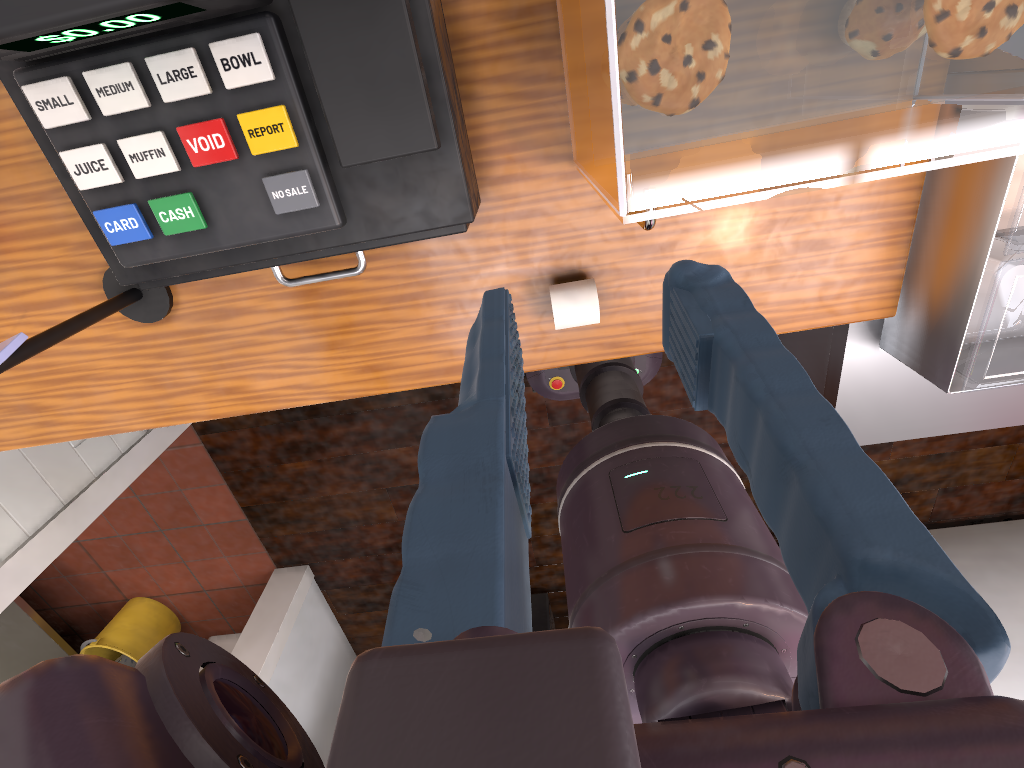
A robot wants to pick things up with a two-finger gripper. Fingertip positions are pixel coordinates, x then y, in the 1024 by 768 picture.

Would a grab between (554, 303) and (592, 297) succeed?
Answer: No

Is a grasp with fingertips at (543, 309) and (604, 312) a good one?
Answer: Yes

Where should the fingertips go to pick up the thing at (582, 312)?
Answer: [[542, 304], [603, 296]]

